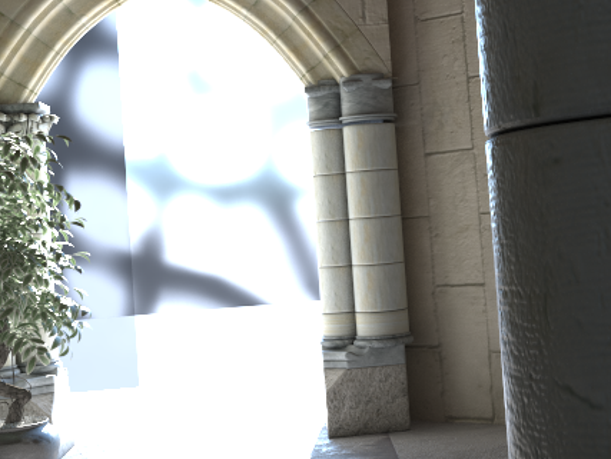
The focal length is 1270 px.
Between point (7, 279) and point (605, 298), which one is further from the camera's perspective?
point (7, 279)

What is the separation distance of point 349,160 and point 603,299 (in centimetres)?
568

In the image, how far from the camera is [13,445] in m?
5.20

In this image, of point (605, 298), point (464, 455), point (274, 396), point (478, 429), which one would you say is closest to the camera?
point (605, 298)

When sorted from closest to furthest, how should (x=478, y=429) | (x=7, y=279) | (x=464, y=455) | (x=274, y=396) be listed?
(x=7, y=279) → (x=464, y=455) → (x=478, y=429) → (x=274, y=396)

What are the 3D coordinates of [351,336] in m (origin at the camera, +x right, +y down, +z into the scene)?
(0.23, 0.53, 6.39)

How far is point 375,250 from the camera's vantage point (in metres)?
6.24

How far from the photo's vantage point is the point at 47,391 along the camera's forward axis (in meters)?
6.31

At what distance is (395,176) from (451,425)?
126cm

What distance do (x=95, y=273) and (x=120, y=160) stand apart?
0.72 m

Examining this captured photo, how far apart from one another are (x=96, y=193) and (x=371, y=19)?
259cm

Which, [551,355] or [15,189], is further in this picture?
[15,189]

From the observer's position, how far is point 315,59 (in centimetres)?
642

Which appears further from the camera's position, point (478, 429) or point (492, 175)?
point (478, 429)

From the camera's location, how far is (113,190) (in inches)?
320

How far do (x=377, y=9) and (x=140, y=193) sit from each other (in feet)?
8.10

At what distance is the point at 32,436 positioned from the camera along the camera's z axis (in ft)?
17.2

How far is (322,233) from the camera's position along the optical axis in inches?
254

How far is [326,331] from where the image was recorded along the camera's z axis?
646 cm

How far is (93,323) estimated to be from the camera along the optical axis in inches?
487

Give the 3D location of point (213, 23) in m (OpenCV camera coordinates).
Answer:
(-0.58, -1.31, 8.13)

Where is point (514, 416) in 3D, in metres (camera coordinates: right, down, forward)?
(0.12, 0.10, 0.71)

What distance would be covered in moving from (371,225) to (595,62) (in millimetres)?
5616
